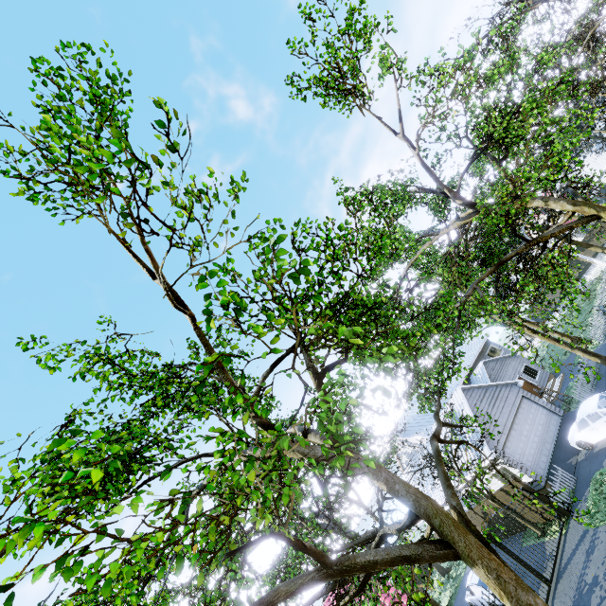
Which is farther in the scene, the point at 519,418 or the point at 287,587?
the point at 519,418

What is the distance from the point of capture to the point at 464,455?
21.4 m

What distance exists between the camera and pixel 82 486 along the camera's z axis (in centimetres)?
495

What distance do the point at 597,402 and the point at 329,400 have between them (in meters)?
19.3

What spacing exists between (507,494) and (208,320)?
21862 mm

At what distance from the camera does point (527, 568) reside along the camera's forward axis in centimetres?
1359

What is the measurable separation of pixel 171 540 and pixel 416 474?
3418 centimetres

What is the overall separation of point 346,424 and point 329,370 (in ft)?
11.7

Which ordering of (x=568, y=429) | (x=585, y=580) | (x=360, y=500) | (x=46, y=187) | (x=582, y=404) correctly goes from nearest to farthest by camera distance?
(x=46, y=187) < (x=585, y=580) < (x=582, y=404) < (x=568, y=429) < (x=360, y=500)

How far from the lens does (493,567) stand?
4.46 meters

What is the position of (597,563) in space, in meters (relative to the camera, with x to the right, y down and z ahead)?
(11.38, 10.06, 11.69)

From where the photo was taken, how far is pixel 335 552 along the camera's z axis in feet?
20.5

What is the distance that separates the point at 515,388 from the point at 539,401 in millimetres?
1516

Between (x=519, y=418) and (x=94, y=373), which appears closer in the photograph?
(x=94, y=373)

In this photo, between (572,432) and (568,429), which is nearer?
(572,432)

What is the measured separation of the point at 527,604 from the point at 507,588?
25 centimetres

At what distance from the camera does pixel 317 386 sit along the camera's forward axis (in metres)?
6.77

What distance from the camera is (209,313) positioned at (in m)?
2.71

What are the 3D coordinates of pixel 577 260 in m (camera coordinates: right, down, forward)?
(39.83, -6.12, 44.03)

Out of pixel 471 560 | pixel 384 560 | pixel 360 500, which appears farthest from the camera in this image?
pixel 360 500

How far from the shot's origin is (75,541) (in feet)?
8.91

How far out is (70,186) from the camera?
6.18 metres

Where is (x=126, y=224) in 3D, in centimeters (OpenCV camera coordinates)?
(-220, -98, 378)
